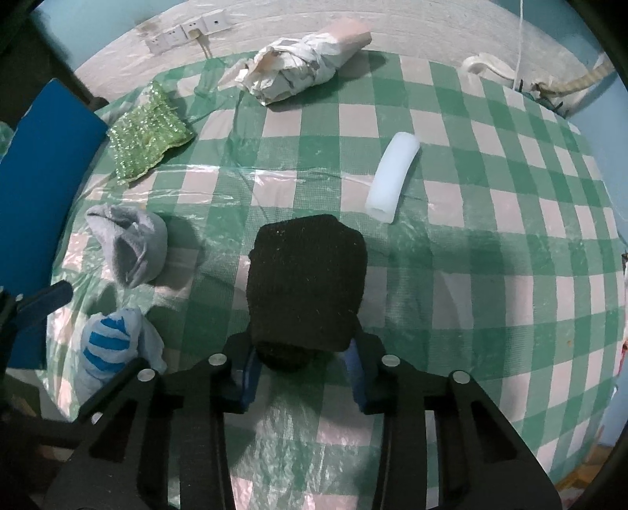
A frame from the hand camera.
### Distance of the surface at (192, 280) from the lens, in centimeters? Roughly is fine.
around 14cm

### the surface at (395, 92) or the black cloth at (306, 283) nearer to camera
the black cloth at (306, 283)

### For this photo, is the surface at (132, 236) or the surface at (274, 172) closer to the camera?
the surface at (132, 236)

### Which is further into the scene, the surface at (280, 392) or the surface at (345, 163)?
the surface at (345, 163)

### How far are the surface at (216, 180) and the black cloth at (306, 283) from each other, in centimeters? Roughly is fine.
around 12cm

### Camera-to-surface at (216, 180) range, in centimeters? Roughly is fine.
around 16cm

